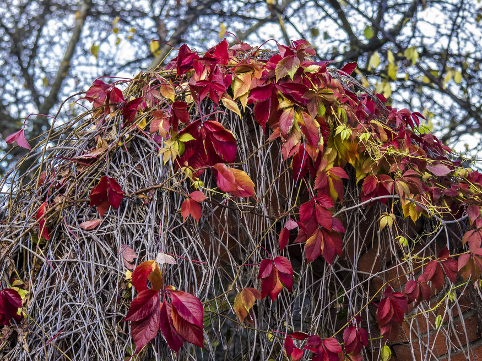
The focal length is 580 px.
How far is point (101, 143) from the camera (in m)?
1.215
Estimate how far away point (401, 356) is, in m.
1.321
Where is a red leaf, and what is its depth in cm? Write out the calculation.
Location: (188, 317)
Edge pixels: (178, 290), (199, 346)
Apparent size = √((199 - 178)² + (346 - 290)²) = 60 px
Actual size ≈ 10.5 cm
Distance from the camera = focal length × actual size / apparent size = 580 × 10.5 / 60 = 101.5 cm
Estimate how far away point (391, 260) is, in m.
1.244
